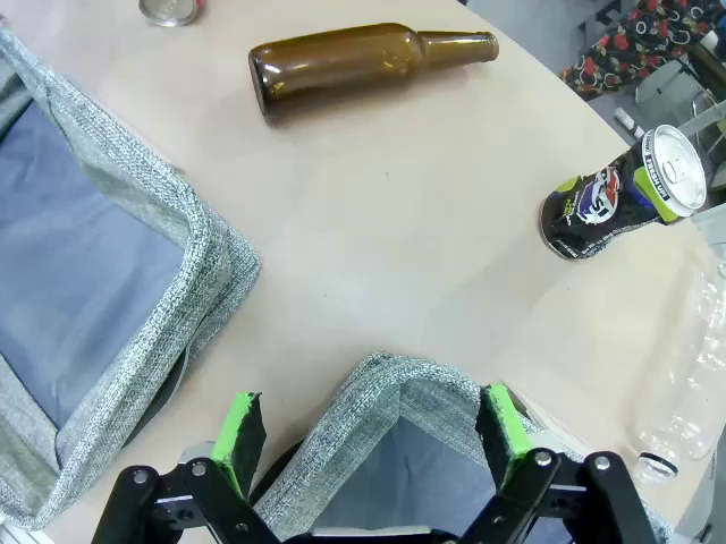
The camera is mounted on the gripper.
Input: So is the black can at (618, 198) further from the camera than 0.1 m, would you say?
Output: Yes
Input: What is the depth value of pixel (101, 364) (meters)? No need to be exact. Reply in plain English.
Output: Seen from the camera, pixel (101, 364) lies at a depth of 0.23 m.
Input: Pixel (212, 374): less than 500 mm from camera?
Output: Yes
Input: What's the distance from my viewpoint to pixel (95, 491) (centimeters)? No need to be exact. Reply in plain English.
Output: The distance between the lens and pixel (95, 491) is 22 cm.
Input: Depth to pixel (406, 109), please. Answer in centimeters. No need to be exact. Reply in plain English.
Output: In this image, the depth of pixel (406, 109) is roughly 30 cm.
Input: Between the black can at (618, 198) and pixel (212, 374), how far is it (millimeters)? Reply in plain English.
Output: The vector from pixel (212, 374) to the black can at (618, 198) has a length of 286 mm.
